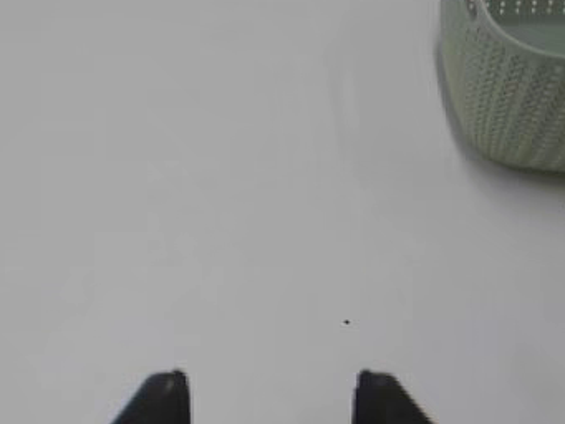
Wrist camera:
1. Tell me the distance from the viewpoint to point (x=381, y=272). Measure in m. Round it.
~0.38 m.
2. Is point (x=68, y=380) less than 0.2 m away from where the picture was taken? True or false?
False.
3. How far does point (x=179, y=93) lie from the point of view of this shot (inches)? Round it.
~18 in.
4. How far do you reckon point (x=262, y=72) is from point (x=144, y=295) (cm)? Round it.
~16 cm.
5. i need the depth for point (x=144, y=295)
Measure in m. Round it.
~0.36 m.
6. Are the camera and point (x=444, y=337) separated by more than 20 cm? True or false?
True.
